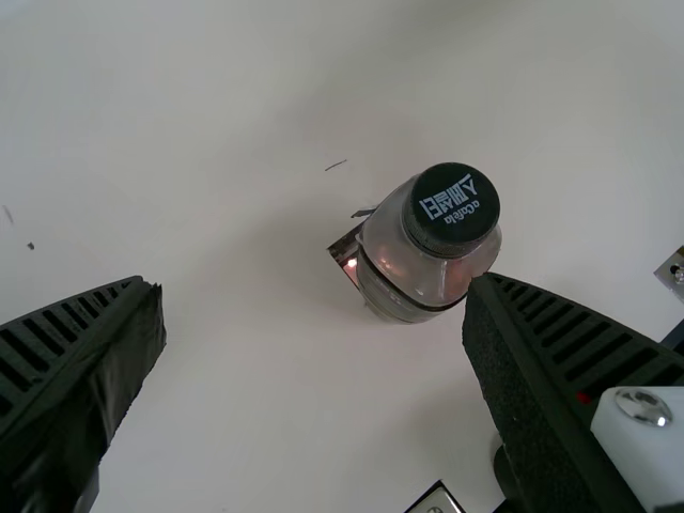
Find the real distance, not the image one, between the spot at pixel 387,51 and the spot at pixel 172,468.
0.394 m.
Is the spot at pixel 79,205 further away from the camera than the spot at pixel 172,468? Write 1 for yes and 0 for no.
1
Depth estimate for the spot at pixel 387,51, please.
0.395 m.
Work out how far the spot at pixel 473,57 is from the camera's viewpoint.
0.394 m.
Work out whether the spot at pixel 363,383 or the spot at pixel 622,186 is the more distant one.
The spot at pixel 622,186.
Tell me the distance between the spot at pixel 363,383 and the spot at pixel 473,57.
0.314 m.
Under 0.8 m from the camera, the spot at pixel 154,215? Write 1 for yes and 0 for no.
1
